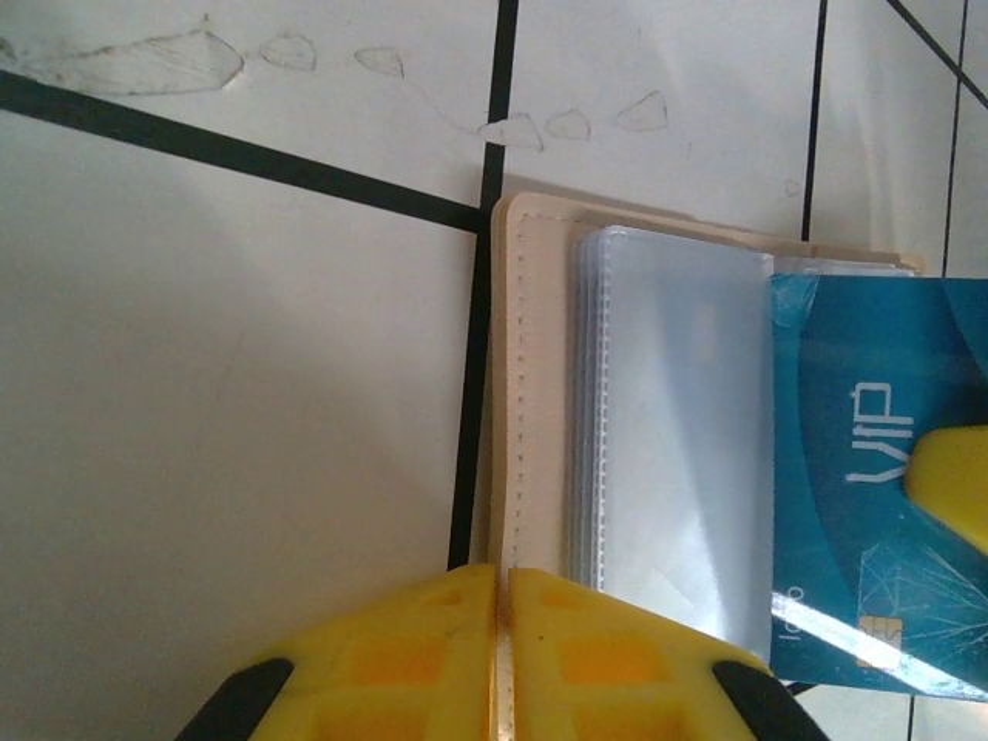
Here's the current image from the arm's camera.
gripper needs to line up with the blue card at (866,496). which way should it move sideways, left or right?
right
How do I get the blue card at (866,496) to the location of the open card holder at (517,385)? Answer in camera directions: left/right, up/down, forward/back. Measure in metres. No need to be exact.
left by 0.07; up by 0.02; back by 0.03
